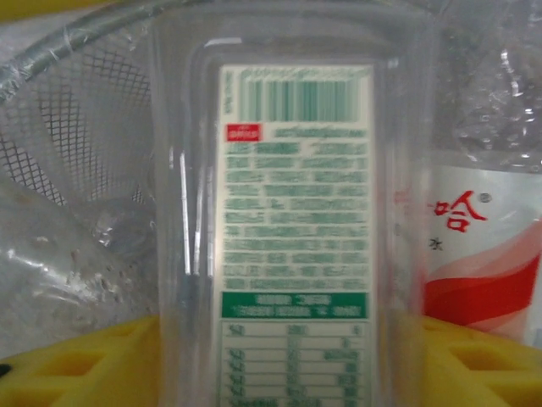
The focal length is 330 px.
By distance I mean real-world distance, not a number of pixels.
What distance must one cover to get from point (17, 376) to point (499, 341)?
3.81 inches

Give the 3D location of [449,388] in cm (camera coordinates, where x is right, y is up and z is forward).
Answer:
(3.4, -3.5, 6.2)

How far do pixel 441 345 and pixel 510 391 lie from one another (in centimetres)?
1.4

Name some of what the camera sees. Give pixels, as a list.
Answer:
- clear bottle (292,212)
- red-labelled bottle (474,263)

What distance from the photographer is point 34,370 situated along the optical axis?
6.3cm

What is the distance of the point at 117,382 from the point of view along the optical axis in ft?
0.218

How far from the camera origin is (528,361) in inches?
2.49

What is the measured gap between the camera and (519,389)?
0.058 metres

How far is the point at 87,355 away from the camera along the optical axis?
70mm

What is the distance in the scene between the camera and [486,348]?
0.231 ft

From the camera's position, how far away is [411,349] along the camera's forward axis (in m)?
0.077

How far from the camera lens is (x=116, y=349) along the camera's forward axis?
0.230ft

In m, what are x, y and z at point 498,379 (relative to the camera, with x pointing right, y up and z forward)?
(0.040, -0.031, 0.058)

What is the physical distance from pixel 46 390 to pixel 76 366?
0.047 ft
